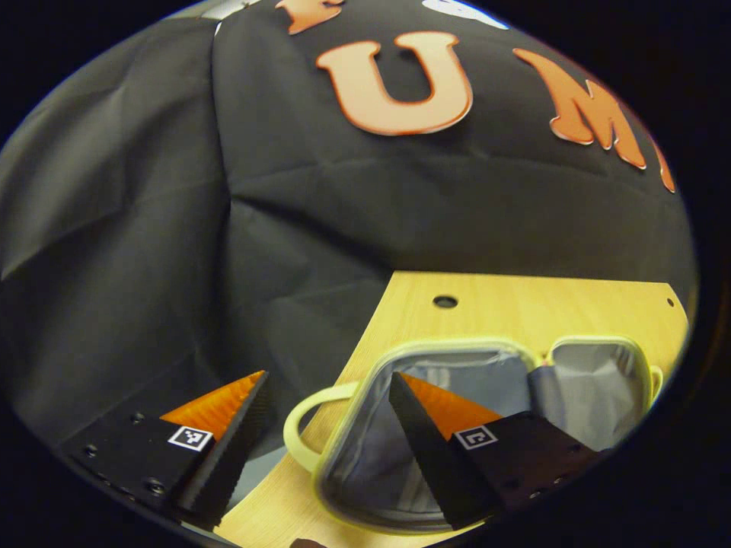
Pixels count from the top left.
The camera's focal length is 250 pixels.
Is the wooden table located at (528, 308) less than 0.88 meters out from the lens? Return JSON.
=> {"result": true}
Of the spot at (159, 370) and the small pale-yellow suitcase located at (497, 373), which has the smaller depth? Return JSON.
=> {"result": "small pale-yellow suitcase located at (497, 373)"}
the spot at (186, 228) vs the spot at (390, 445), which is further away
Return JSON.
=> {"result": "spot at (186, 228)"}
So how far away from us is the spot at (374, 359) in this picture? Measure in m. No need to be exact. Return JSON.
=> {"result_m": 0.29}
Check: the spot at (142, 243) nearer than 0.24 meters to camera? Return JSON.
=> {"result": false}
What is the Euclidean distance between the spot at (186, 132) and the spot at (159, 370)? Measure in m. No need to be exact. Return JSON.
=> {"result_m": 0.64}
